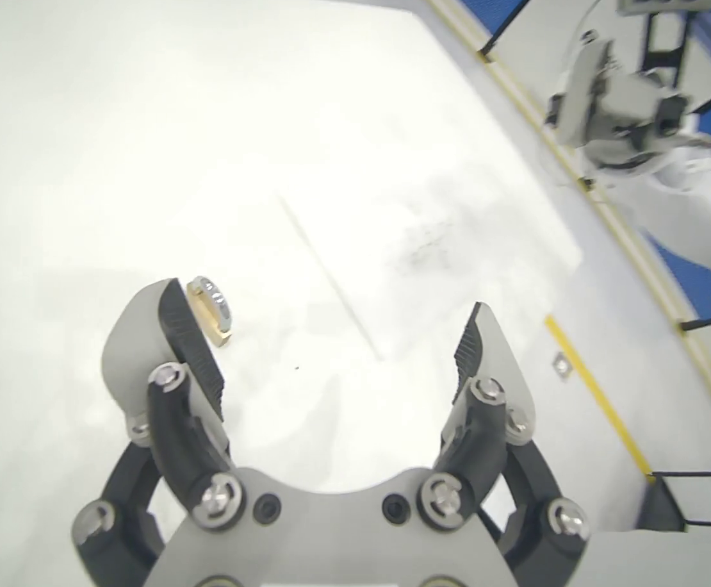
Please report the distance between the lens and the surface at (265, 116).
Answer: Around 31.6 cm.
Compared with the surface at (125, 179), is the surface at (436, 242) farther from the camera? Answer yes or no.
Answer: Yes
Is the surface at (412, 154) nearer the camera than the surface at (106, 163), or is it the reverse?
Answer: The surface at (106, 163), it seems.
